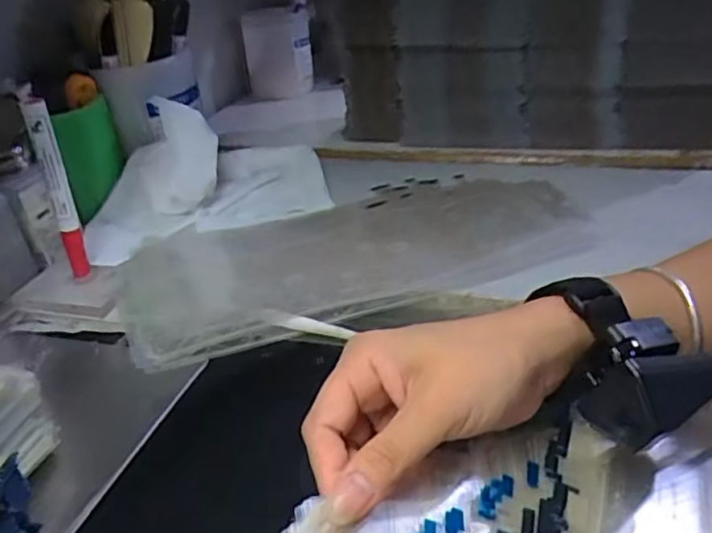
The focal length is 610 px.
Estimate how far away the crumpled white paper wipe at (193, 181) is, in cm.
59.4
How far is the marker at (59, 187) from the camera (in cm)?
46.8
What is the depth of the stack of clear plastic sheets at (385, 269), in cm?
51.2
